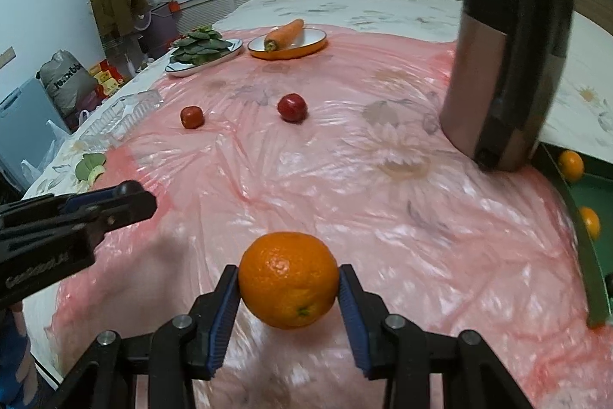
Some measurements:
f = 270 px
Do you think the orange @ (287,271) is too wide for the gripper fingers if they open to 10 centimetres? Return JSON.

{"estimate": false}

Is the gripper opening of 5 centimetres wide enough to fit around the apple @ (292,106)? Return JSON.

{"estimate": true}

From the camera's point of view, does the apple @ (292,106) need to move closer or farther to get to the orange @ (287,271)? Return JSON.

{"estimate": "closer"}

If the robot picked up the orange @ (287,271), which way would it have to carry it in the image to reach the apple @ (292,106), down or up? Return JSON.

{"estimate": "up"}

